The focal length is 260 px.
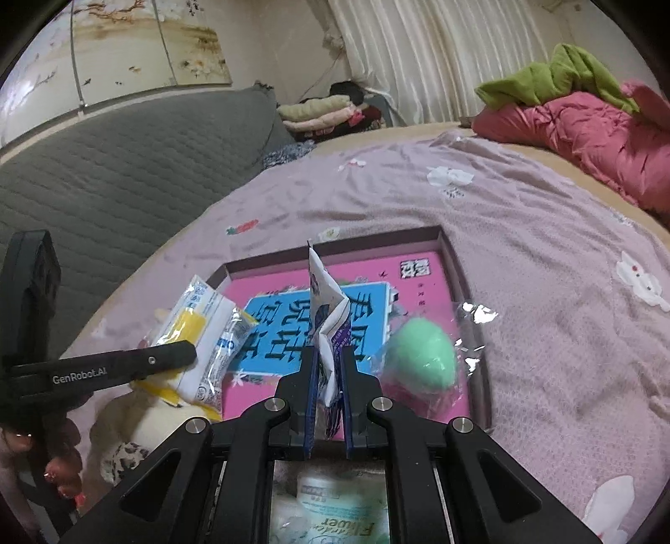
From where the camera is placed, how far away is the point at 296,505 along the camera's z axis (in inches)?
3.49

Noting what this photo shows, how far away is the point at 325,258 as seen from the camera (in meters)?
0.32

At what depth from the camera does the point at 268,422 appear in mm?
70

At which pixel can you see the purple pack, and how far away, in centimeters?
(329, 317), 12.2 centimeters

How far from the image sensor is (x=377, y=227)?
1.114ft

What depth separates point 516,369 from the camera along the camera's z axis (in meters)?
0.13

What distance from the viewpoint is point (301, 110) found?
4.913 ft

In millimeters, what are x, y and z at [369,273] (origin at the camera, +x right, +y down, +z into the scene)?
(42, -15, 279)

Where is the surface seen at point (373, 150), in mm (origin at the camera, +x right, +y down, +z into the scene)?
(140, -441, 749)

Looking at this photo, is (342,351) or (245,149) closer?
(342,351)

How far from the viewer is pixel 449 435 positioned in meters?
0.06

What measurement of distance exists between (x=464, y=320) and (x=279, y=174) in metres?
0.81

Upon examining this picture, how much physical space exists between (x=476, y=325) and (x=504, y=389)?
0.159ft

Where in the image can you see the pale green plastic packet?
(335, 514)

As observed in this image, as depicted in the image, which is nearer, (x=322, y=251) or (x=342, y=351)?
(x=342, y=351)

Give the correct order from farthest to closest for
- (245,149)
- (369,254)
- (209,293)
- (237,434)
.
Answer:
(245,149) → (369,254) → (209,293) → (237,434)

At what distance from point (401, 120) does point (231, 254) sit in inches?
100.64

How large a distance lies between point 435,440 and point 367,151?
2.796 feet

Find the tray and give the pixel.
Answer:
[443,245]

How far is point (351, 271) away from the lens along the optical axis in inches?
11.48
